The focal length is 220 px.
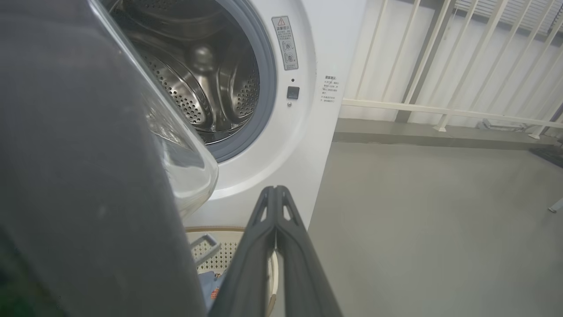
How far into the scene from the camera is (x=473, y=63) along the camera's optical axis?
1135mm

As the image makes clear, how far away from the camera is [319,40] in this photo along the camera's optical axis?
0.337 m

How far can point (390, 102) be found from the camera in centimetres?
132.7

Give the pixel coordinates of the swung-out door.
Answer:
(88, 175)

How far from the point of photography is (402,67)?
1226mm

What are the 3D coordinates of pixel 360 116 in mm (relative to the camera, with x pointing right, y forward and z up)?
(535, 1452, 256)

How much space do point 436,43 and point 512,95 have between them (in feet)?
2.202

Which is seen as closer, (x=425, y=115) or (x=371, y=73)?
(x=371, y=73)

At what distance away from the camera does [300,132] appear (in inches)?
16.57

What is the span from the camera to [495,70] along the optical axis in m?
1.195

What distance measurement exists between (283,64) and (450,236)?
0.797 metres

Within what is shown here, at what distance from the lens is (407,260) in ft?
2.032

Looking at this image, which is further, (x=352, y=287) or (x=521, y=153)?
(x=521, y=153)

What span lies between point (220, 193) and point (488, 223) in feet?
3.249

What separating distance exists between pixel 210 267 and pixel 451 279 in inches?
25.40

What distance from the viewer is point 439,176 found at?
105.3 cm

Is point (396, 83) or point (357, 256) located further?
point (396, 83)

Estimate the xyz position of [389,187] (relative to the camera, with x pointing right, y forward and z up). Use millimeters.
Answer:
(462, 924, -141)
